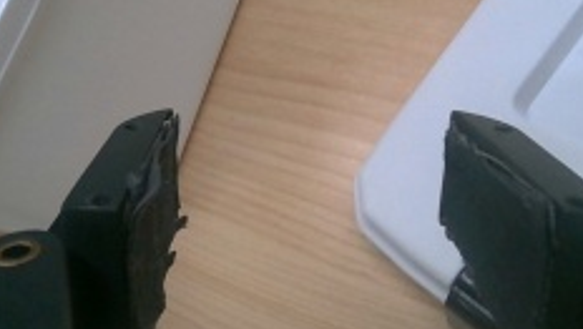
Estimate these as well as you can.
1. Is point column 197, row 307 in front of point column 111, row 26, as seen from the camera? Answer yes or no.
No
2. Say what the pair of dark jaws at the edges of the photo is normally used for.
They are normally used for gripping and holding objects.
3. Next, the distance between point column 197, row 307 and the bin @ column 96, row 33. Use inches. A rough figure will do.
Roughly 5 inches
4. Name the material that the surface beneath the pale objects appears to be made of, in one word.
Wood
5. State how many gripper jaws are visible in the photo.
There are two gripper jaws visible.
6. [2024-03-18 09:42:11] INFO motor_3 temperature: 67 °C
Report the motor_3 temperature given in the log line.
67 °C
